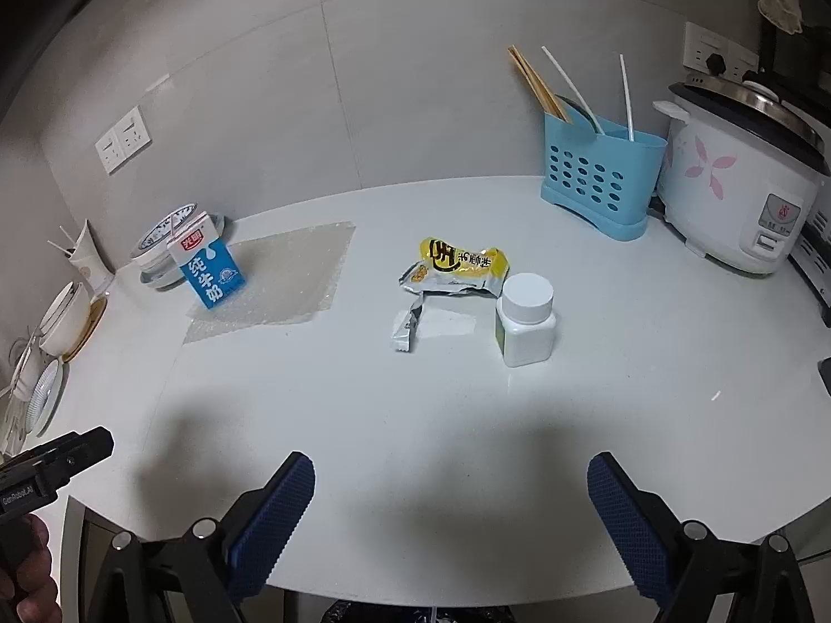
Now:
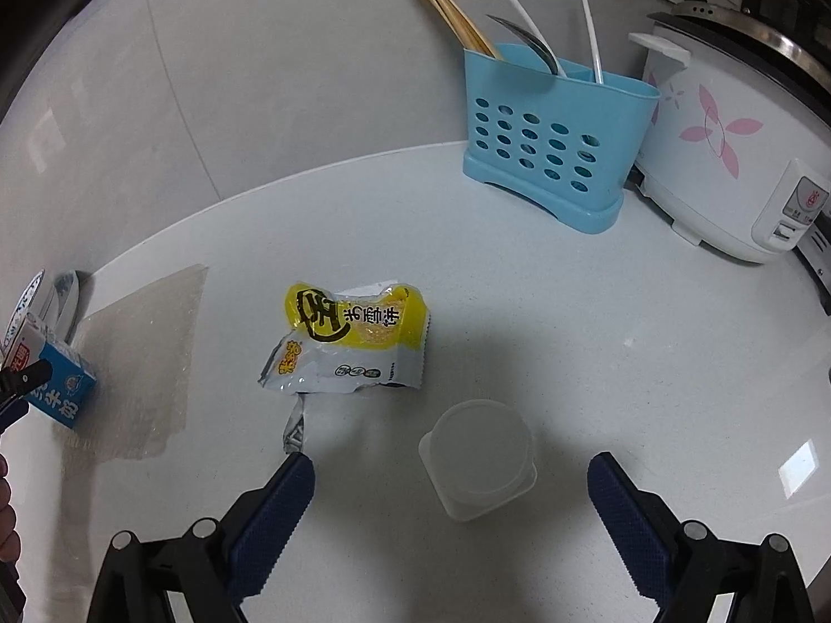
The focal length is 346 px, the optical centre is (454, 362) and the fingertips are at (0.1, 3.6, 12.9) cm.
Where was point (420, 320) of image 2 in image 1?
[502, 266]
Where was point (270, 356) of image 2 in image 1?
[407, 270]
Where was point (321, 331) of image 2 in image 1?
[441, 265]
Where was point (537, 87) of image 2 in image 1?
[586, 140]
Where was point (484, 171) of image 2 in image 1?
[554, 195]
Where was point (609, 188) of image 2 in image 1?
[632, 209]
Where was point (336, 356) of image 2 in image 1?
[449, 278]
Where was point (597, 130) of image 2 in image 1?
[622, 169]
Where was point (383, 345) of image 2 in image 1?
[479, 275]
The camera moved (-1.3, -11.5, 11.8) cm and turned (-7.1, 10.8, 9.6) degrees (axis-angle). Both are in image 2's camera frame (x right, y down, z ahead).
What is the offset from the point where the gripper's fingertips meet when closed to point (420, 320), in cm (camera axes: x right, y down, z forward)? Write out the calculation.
In image 1: (502, 266)
Lens distortion: small
Corrected for the turn = (502, 266) rotated by (7.1, -10.8, -9.6) degrees = (416, 217)
Disparity in y = 217 - 320 = -103 px
Pixels from centre = 217 - 362 = -145 px
Depth = (focal length · move down - pixels from centre · move ahead) / disparity = (346 · (-11.5) - (-145) · 11.8) / (-103) = (-3979 - (-1711)) / (-103) = -2268 / (-103) = 22.0 cm
Right of the camera = (x - centre x) · depth / focal length = (420 - 454) · 22.0 / 346 = -2.2 cm
Down from the camera = (y - centre y) · depth / focal length = (320 - 362) · 22.0 / 346 = -2.7 cm
From the fingertips = (right, down, depth) - fingertips = (-2.2, -2.7, 22.0) - (0.1, 3.6, 12.9) = (-2.3, -6.3, 9.1) cm
Is that point where the fingertips would close? no
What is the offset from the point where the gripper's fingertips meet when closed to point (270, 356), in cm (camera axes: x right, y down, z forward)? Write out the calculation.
In image 1: (407, 270)
Lens distortion: large, but it has little effect on this depth
Corrected for the turn = (407, 270) rotated by (7.1, -10.8, -9.6) degrees = (314, 232)
Disparity in y = 232 - 356 = -124 px
Pixels from centre = 232 - 362 = -130 px
Depth = (focal length · move down - pixels from centre · move ahead) / disparity = (346 · (-11.5) - (-130) · 11.8) / (-124) = (-3979 - (-1534)) / (-124) = -2445 / (-124) = 19.7 cm
Right of the camera ≈ -11.7 cm
Down from the camera ≈ -0.4 cm
From the fingertips = (right, down, depth) - fingertips = (-11.7, -0.4, 19.7) - (0.1, 3.6, 12.9) = (-11.8, -4.0, 6.8) cm
Is that point where the fingertips would close? no
